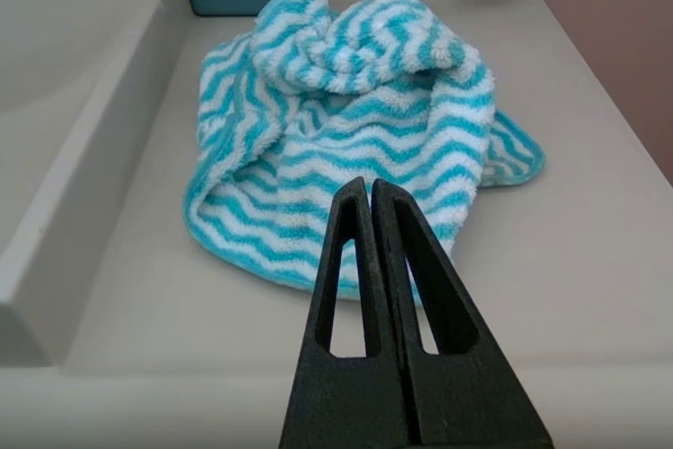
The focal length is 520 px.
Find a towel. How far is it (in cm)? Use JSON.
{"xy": [346, 96], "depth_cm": 34.2}
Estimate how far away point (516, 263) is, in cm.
30.3
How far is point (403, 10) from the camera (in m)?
0.326
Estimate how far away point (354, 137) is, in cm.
32.6
